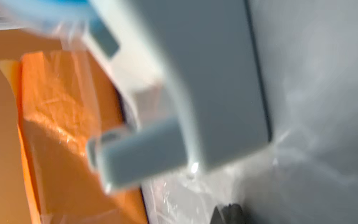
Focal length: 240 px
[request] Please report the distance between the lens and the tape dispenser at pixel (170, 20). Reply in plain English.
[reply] I'd estimate 2.2 inches.
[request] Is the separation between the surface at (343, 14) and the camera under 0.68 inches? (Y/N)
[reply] N.
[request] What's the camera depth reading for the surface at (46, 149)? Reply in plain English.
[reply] That's 8.9 inches.
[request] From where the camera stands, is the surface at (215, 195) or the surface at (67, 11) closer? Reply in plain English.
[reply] The surface at (67, 11) is closer to the camera.
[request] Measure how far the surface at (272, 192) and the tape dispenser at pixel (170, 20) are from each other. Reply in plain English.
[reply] Looks like 2.3 inches.
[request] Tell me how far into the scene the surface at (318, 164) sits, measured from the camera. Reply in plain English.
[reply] Depth: 2.3 inches.
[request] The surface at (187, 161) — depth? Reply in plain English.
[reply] Its depth is about 2.5 inches.
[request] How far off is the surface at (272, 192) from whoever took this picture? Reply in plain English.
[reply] The depth is 3.0 inches.
